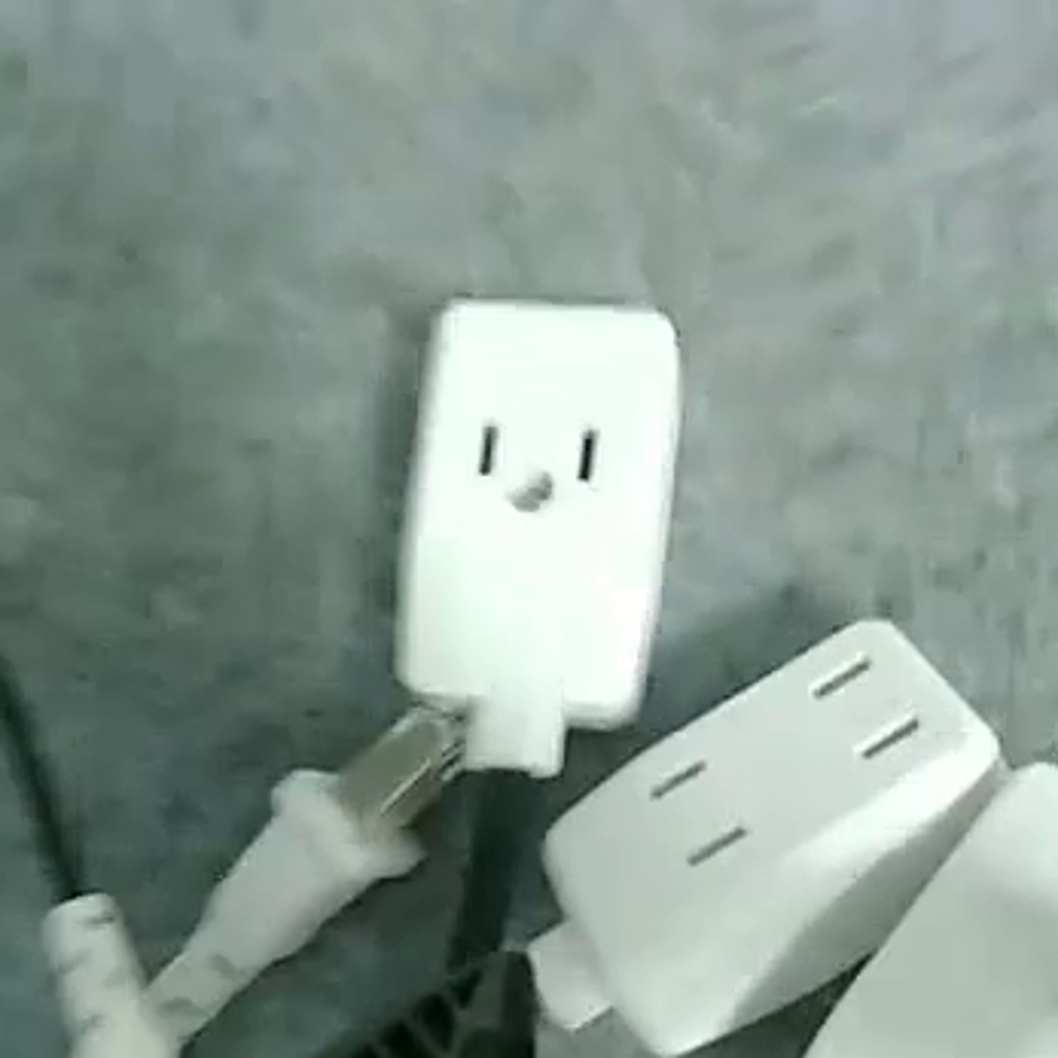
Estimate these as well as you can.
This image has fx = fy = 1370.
<question>Looking from the camera, should the label 'the two-slot socket block near 736,833 is on the right of the slim white plug' be rejected?</question>
<answer>no</answer>
<question>If my eyes are on the slim white plug and I'm where the camera is, should I glance right or left to spot the two-slot socket block near 736,833?</question>
<answer>right</answer>
